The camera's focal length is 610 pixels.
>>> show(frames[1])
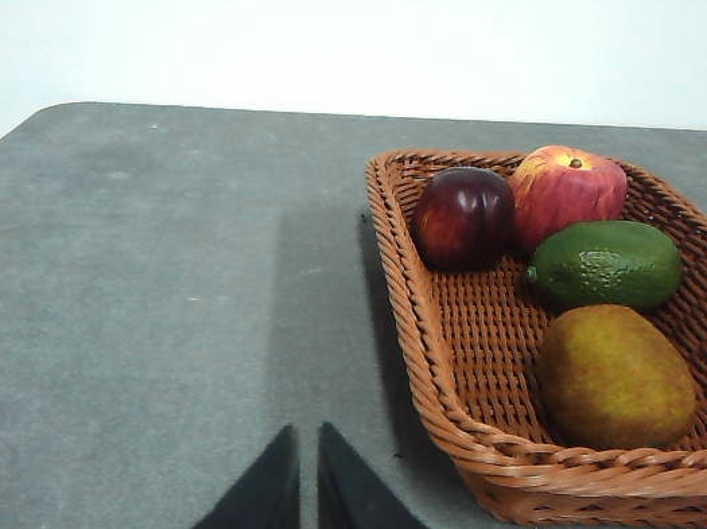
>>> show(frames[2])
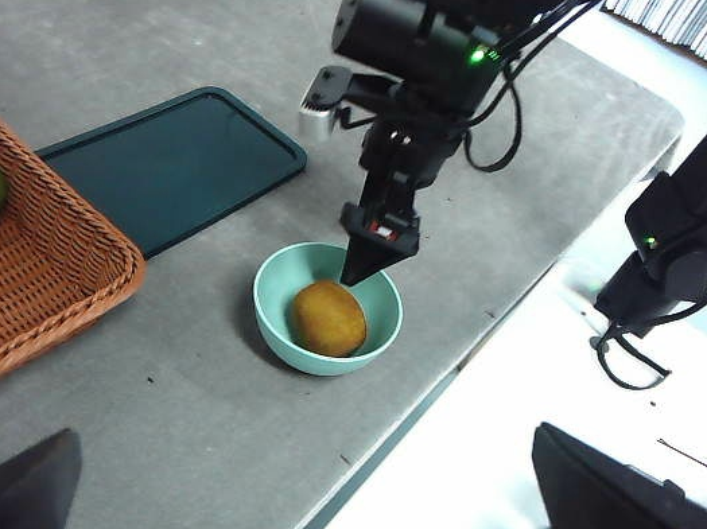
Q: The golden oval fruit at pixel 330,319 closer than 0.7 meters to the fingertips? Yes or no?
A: Yes.
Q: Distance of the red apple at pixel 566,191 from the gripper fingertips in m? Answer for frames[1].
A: 0.299 meters.
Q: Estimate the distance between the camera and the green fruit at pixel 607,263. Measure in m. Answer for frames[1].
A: 0.326 meters.
